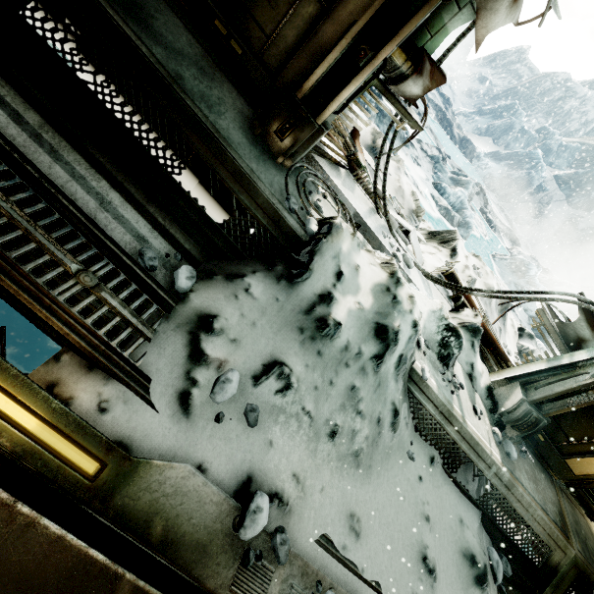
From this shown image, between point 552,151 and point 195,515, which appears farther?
point 552,151

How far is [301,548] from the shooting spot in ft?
6.02

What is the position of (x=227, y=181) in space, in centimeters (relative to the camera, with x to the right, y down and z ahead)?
(-51, -84, 225)

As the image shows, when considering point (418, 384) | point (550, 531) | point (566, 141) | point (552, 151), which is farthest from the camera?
point (566, 141)

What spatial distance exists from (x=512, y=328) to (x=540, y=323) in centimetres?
494

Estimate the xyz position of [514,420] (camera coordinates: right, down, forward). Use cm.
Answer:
(239, 136, 352)

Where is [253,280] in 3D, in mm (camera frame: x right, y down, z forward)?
(-304, -118, 2187)

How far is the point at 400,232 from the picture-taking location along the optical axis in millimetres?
4184

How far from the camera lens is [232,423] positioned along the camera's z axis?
5.93 feet

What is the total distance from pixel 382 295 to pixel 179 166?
1.83 m

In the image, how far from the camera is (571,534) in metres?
3.80

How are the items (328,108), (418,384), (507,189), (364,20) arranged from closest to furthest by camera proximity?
(364,20) → (328,108) → (418,384) → (507,189)

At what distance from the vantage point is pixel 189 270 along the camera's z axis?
2041 mm

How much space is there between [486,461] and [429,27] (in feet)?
12.9

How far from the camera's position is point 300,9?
236 cm

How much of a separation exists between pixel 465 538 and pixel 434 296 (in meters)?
2.46

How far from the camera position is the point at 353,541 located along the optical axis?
2.08 m

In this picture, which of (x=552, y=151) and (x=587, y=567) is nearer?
(x=587, y=567)

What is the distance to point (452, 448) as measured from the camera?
3.22 metres

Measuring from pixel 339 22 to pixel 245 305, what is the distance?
7.28 ft

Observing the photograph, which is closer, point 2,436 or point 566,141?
point 2,436

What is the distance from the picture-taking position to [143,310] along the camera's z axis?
5.88 feet

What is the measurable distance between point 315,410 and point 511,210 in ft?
151
